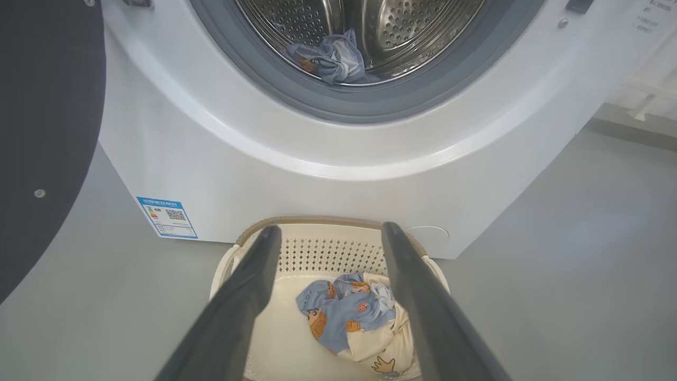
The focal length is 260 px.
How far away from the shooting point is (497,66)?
25.8 cm

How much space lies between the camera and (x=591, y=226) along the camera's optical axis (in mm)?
674

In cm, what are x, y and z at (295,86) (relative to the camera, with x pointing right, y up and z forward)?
(-4.7, 11.2, 27.7)

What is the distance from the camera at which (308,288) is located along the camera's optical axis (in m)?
0.429

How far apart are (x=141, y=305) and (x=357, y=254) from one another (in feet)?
1.138

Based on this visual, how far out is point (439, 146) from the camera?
1.053ft

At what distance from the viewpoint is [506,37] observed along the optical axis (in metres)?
0.241

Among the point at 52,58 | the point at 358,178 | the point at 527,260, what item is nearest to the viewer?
the point at 52,58

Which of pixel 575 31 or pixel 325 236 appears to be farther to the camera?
pixel 325 236

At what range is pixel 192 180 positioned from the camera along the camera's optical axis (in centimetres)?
34.1

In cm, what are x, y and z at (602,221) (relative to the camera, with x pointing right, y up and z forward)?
(74.1, -8.6, 70.1)

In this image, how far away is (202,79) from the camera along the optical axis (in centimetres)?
27.2

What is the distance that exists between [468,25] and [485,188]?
0.208m

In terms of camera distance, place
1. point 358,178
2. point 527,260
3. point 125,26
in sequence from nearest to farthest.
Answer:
1. point 125,26
2. point 358,178
3. point 527,260

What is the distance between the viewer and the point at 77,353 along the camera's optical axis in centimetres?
33.5

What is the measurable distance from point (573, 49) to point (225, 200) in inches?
17.43

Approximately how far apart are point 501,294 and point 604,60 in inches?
16.15

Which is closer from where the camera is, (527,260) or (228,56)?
(228,56)

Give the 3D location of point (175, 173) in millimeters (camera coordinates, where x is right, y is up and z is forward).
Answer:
(-212, 22, 333)

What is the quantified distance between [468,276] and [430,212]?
198mm

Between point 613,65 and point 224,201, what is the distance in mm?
480

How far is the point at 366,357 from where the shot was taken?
33.5 cm

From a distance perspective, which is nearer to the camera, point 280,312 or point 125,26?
point 125,26
